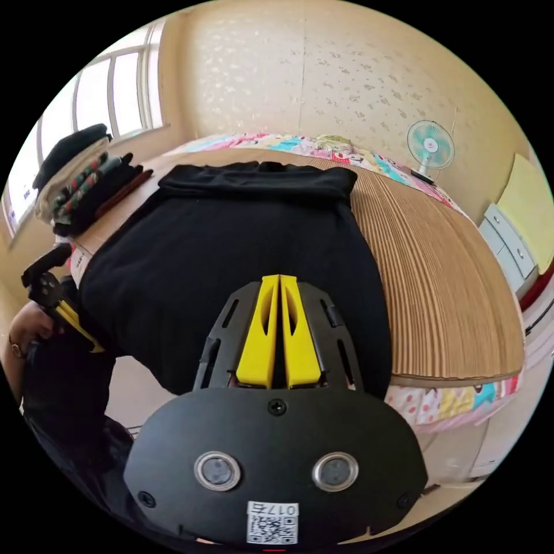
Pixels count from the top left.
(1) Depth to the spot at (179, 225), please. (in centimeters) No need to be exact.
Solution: About 26 cm
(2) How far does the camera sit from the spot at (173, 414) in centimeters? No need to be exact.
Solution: About 4 cm
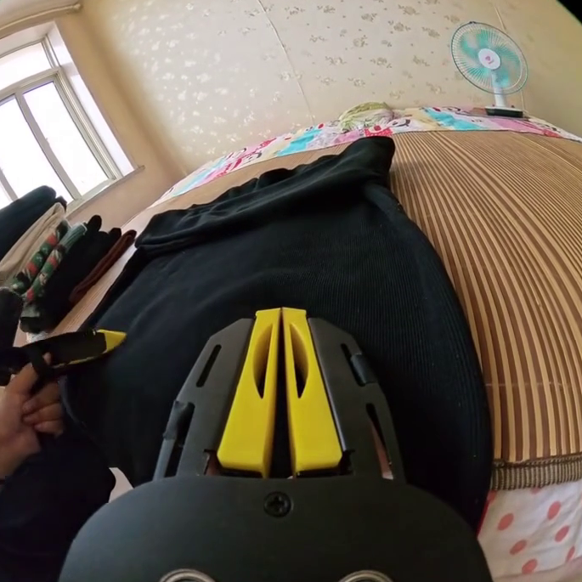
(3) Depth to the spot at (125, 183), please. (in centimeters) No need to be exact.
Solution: About 162 cm
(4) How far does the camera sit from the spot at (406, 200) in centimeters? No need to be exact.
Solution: About 28 cm
